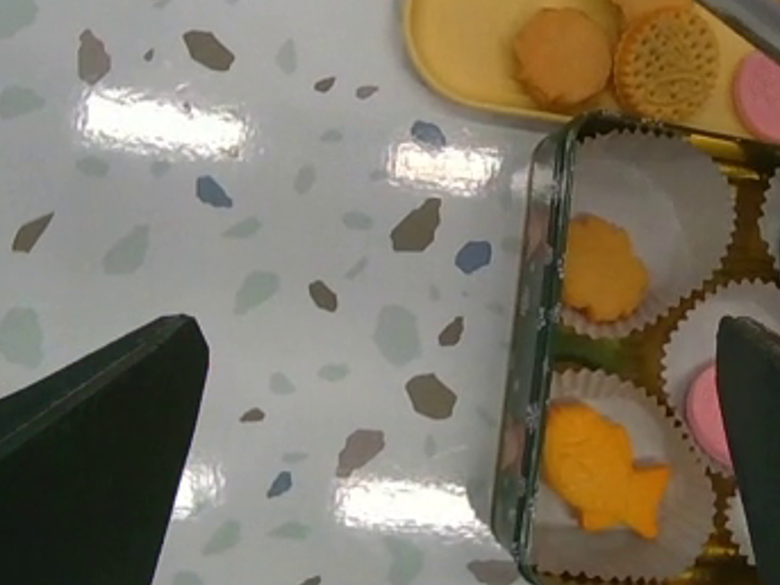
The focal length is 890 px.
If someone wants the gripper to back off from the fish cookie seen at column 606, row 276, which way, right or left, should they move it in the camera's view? Left.
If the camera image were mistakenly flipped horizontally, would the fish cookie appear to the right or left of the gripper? Left.
